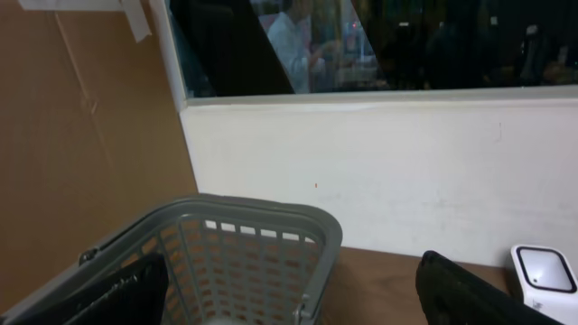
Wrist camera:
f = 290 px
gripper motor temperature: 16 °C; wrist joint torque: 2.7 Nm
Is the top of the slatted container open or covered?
open
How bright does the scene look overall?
fairly dim
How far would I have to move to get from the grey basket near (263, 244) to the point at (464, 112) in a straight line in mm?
The actual distance between the grey basket near (263, 244) and the point at (464, 112) is close to 434 millimeters.
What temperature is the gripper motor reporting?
16 °C
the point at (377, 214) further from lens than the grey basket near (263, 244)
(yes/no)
Yes
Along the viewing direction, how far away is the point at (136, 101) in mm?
The point at (136, 101) lies at roughly 607 millimeters from the camera.
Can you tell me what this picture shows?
A grey plastic basket sits on a brown surface in front of a white panel with a dark, reflective strip above it, with a white square-shaped object at the right and dark gripper fingers at the bottom.
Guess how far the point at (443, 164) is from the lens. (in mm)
The camera depth at the point at (443, 164) is 583 millimeters.
